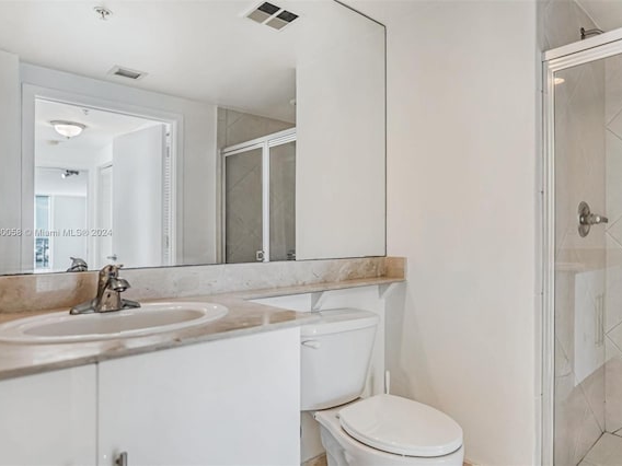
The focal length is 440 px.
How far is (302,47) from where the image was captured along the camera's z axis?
203 cm

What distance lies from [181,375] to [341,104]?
1.60m

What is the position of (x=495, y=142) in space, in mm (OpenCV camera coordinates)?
(767, -375, 1788)

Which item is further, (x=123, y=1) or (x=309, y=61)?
(x=309, y=61)

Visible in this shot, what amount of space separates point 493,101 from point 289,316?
50.7 inches

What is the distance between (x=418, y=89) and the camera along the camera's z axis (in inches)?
82.3

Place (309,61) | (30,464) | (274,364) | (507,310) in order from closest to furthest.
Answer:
(30,464)
(274,364)
(507,310)
(309,61)

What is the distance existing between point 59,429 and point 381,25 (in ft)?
7.26

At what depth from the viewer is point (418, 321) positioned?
81.7 inches

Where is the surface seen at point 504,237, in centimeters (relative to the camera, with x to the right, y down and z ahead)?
(79, 2, 176)

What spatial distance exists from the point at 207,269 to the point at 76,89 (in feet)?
2.43

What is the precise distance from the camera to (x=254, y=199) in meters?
1.87

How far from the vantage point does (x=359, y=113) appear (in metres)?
2.21

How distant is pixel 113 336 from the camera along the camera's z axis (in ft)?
3.14

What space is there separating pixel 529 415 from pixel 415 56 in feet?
5.49

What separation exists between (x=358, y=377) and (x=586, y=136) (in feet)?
4.56

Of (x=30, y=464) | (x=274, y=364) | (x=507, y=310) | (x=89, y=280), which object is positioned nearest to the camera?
(x=30, y=464)

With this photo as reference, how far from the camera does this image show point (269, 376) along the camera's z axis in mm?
1107

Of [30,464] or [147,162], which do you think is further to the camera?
[147,162]

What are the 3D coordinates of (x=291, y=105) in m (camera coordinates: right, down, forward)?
(-0.09, -0.59, 2.00)

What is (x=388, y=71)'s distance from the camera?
225 cm

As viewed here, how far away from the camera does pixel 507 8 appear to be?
175 centimetres

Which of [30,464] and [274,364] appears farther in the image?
[274,364]
